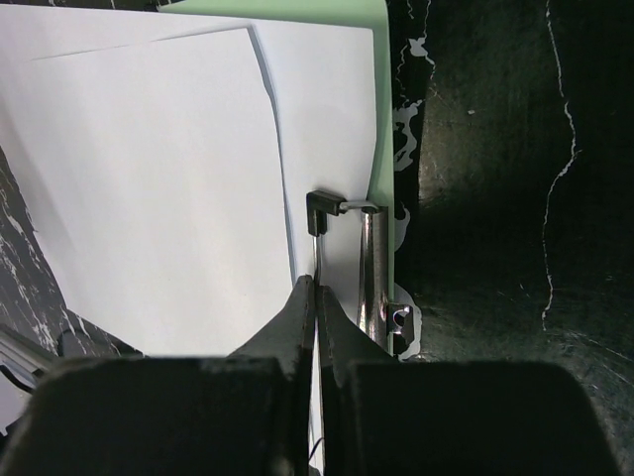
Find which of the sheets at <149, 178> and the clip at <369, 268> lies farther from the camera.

sheets

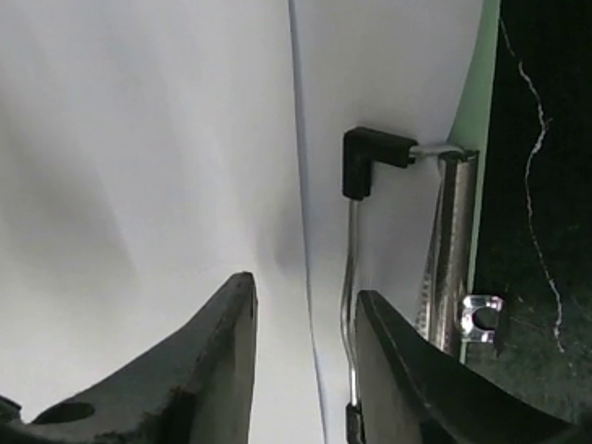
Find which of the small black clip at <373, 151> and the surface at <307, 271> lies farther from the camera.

surface at <307, 271>

